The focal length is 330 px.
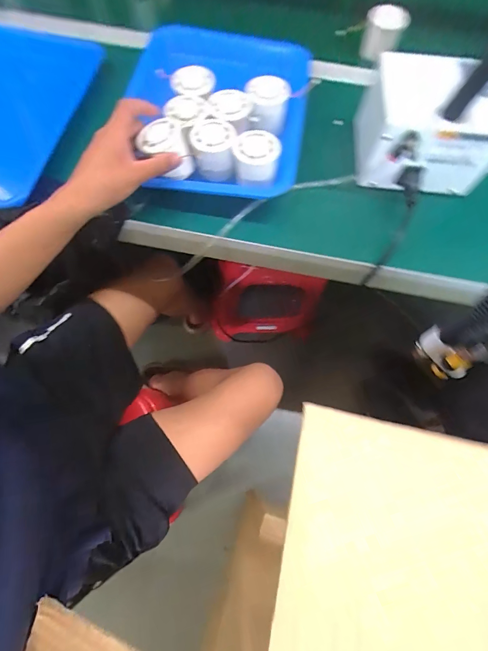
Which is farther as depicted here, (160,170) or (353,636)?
(160,170)

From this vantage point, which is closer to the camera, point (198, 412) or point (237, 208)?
point (237, 208)

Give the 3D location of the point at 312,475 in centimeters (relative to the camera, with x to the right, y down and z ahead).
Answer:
(5.0, 10.9, 23.7)

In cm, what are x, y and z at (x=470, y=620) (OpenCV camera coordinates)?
(14.7, 19.2, 21.2)

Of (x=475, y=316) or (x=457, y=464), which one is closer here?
(x=457, y=464)

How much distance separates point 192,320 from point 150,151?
77.4cm

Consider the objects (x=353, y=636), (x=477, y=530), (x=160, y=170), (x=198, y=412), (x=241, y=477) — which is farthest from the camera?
(x=241, y=477)

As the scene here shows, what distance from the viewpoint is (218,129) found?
0.429 meters

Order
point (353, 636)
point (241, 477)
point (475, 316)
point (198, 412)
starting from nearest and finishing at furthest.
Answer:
point (353, 636), point (475, 316), point (198, 412), point (241, 477)

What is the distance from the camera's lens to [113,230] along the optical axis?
0.470 metres

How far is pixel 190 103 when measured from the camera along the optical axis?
1.455ft

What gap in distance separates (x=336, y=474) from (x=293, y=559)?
0.062 metres

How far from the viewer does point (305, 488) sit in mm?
233

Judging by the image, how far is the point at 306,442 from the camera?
0.796 feet

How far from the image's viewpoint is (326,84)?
1.553ft

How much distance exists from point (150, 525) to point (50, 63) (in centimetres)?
80.9

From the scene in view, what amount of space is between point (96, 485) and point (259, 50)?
760 millimetres

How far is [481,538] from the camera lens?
0.228 m

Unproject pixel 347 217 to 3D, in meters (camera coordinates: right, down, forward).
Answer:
(0.160, -0.167, 0.505)

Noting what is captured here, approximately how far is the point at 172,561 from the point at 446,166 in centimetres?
110.0

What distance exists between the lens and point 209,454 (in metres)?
0.558

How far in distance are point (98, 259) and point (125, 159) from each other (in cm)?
20.4

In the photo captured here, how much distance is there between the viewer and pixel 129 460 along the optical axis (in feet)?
1.761
